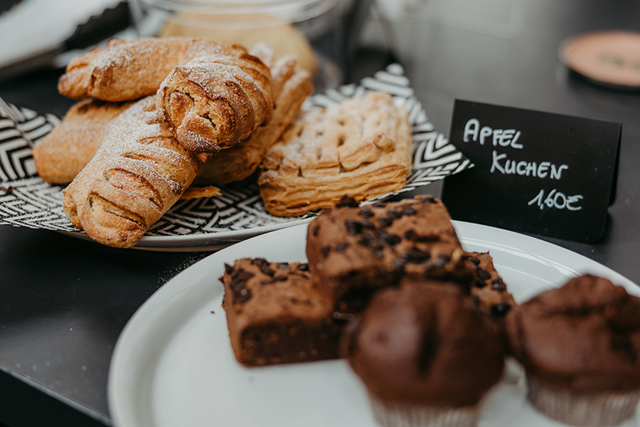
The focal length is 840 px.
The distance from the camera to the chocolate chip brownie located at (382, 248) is 15 in.
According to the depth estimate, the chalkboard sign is 19 in from the camera.
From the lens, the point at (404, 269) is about 14 in away.
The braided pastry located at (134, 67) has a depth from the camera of 20 in.
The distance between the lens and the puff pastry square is 20 in.
